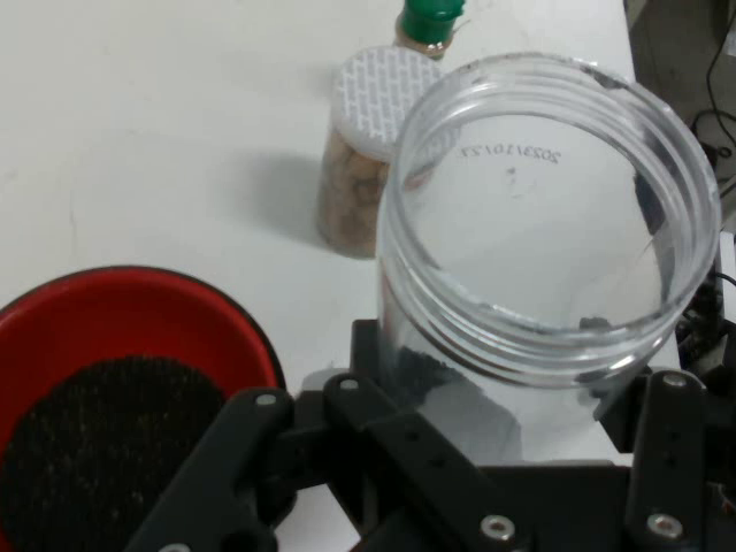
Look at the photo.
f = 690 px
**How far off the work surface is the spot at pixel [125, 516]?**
about 3.5cm

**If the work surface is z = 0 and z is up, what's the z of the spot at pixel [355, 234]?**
about 2.6cm

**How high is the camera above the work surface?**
about 38.9cm

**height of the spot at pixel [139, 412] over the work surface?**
about 2.0cm

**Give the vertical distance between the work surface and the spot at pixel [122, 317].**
about 3.4cm

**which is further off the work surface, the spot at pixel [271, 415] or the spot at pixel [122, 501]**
the spot at pixel [271, 415]

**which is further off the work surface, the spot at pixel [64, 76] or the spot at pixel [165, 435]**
the spot at pixel [165, 435]

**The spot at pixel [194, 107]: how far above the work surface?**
about 0.0cm

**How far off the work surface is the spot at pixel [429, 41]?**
about 7.9cm

